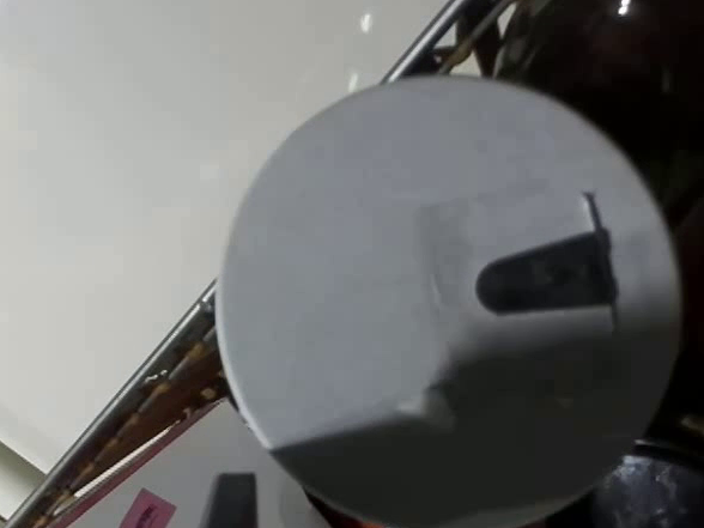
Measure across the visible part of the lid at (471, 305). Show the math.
True span: about 8.3 cm
Opposite edges: (218, 293), (678, 316)
Span in pixels = sqrt((678 - 218)^2 + (316 - 293)^2) = 461 px
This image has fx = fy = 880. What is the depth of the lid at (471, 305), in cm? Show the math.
Distance = focal length * true span / span in pixels = 880 * 8.3 / 461 = 15.8 cm
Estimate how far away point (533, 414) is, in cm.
15.9
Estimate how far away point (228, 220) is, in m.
0.34
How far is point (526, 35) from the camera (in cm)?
18.7
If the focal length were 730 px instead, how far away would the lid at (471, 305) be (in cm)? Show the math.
Distance = focal length * true span / span in pixels = 730 * 8.3 / 461 = 13.1 cm
